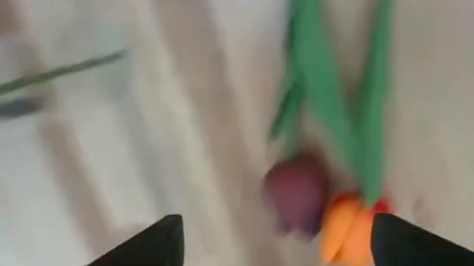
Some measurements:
How far must the arm move sideways so the gripper is aligned with the orange tulip seen at x=348, y=231?
A) left 49 millimetres B) right 49 millimetres
Answer: B) right 49 millimetres
What is the depth value of the orange tulip seen at x=348, y=231?
A) 139 millimetres B) 235 millimetres
Answer: B) 235 millimetres
